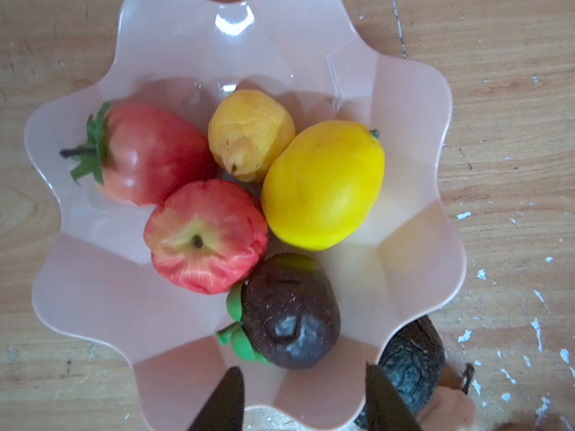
If the end effector wanted to touch the red fruit near (205, 232), how should it shift along each of its own axes? A rough figure will do. About 5 cm to the left, 0 cm up and 8 cm forward.
In this wrist-cam shot, is the lemon near (322, 183) on the left or the right side of the fingers? Right, I think.
to point at the fruit bowl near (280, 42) how must the gripper move in left right and up down
A rough figure will do. Shift it 1 cm to the left and 9 cm up.
How far is it, along the gripper's heading, from the fingertips to the lemon near (322, 183)? A rough figure will do. Roughly 9 cm.
how far forward along the approach axis is the fruit bowl relative to the finger tips
A rough figure will do. I'd say 16 cm.
